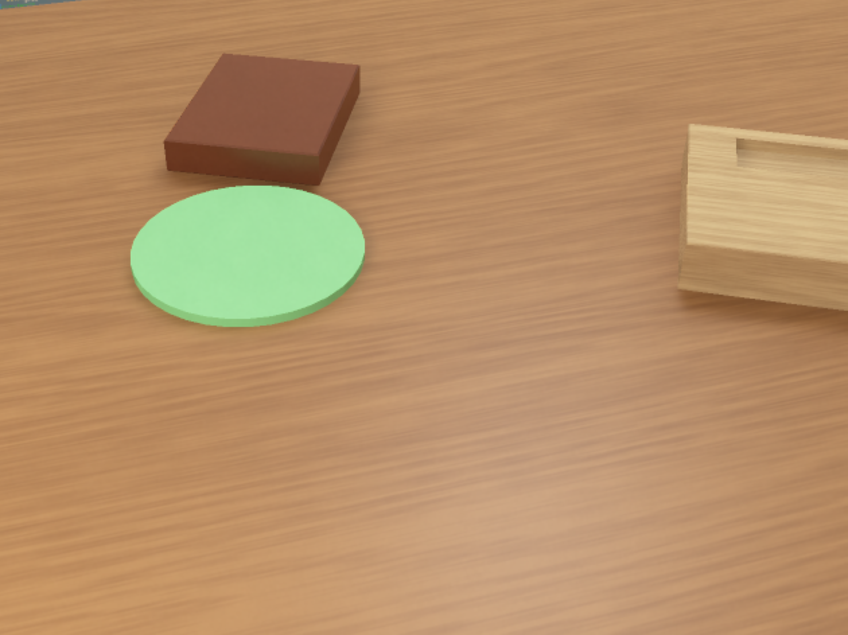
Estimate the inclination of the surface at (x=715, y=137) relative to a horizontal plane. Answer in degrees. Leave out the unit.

0

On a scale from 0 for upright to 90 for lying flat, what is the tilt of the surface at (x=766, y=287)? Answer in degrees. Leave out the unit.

0

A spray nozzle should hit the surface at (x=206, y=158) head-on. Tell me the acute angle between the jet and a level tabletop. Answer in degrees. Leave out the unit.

0

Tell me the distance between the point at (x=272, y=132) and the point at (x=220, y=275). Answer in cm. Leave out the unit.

9.4

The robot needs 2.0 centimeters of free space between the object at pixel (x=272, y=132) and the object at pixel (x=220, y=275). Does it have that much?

Nope

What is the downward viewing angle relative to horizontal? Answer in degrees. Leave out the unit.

38

